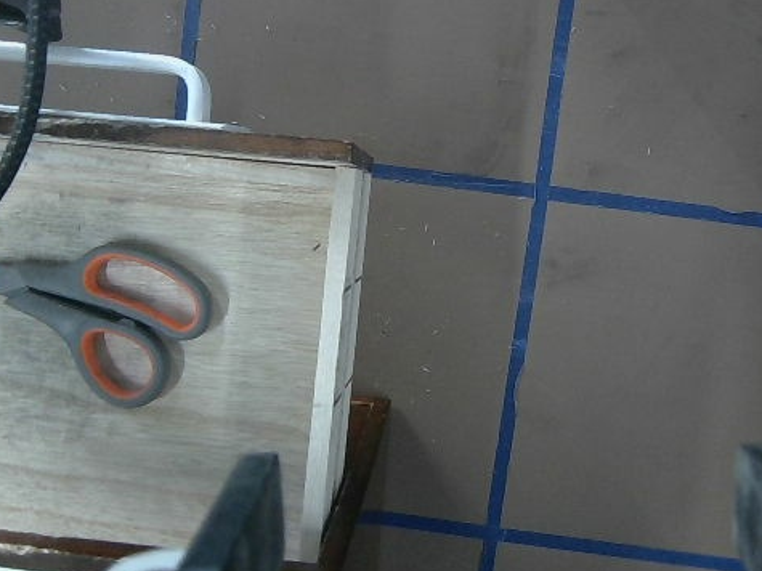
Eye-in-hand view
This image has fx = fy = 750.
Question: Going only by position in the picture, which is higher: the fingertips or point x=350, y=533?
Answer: The fingertips.

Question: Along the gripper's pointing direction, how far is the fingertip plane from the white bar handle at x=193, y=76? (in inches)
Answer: ~8 in.

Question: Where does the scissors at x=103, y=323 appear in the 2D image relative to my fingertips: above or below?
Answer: Above.

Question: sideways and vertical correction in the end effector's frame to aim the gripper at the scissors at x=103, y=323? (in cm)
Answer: 19 cm to the left and 3 cm down.

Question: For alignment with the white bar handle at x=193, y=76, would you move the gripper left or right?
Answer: Left.

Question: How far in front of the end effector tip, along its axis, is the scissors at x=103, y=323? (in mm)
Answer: ~207 mm.

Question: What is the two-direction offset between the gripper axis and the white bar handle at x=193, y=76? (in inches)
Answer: 5 in to the left and 4 in up.

